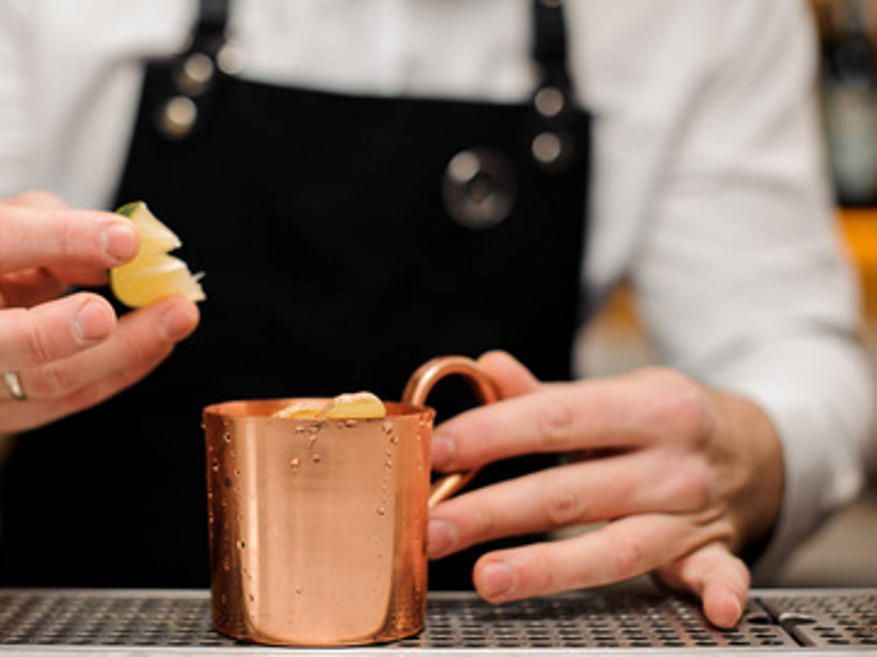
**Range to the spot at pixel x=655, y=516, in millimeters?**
Estimated at 809mm.

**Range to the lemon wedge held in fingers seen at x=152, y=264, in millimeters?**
Estimated at 729mm.

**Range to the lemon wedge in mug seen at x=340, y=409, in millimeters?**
Estimated at 679mm.

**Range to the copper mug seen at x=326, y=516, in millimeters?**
Estimated at 680mm.

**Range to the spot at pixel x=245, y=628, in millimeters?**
Estimated at 700mm.

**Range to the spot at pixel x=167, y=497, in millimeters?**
Estimated at 1021mm.

